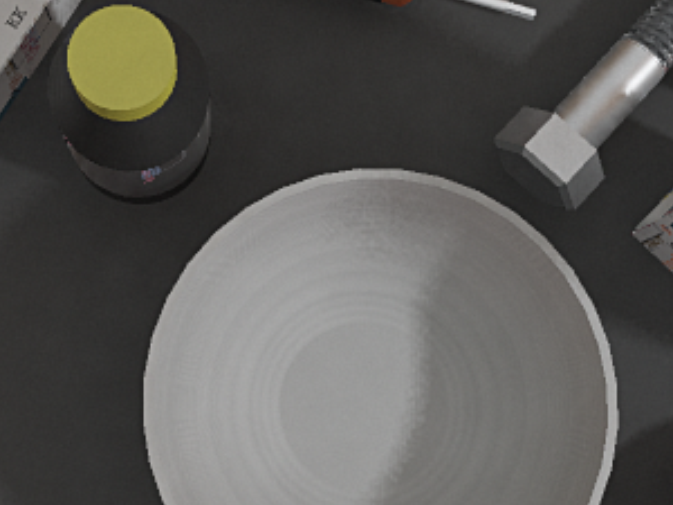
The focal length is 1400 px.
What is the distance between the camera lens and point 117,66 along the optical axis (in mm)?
381

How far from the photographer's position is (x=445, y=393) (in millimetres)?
474

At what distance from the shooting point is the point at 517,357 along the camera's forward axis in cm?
46.4

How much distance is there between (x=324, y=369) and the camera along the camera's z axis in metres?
0.472
